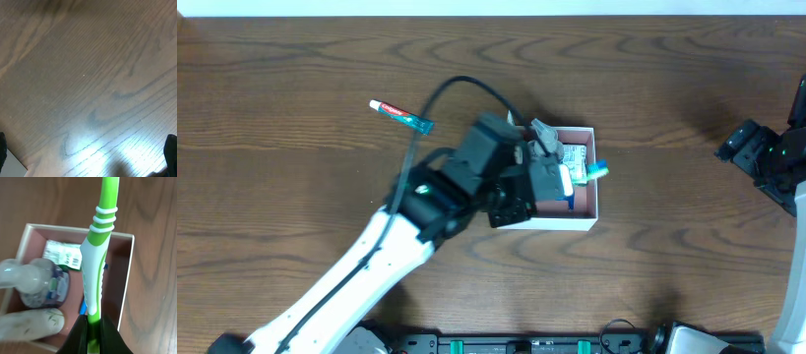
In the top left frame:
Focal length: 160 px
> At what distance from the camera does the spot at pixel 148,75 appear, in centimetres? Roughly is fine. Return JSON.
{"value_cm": 33}
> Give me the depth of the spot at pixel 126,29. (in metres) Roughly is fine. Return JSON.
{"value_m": 0.32}
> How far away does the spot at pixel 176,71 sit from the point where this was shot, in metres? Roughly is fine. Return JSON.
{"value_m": 0.33}
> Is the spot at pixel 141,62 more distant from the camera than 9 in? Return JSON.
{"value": true}
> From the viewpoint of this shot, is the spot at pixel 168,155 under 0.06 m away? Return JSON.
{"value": false}
